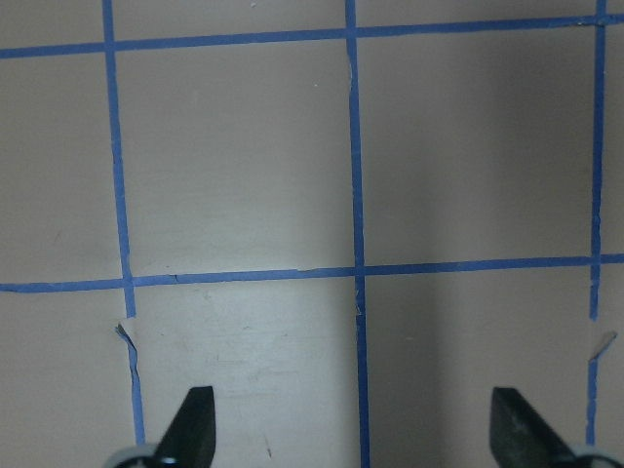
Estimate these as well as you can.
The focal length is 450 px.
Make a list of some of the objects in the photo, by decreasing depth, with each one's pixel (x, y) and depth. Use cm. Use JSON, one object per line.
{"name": "blue tape", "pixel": [593, 365], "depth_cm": 49.1}
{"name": "blue tape", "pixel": [136, 399], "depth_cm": 48.7}
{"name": "blue tape", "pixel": [360, 257], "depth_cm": 47.2}
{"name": "blue tape", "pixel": [113, 284], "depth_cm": 47.2}
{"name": "blue tape", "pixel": [600, 50], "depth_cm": 45.1}
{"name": "blue tape", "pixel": [321, 34], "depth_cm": 44.6}
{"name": "blue tape", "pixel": [87, 48], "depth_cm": 44.4}

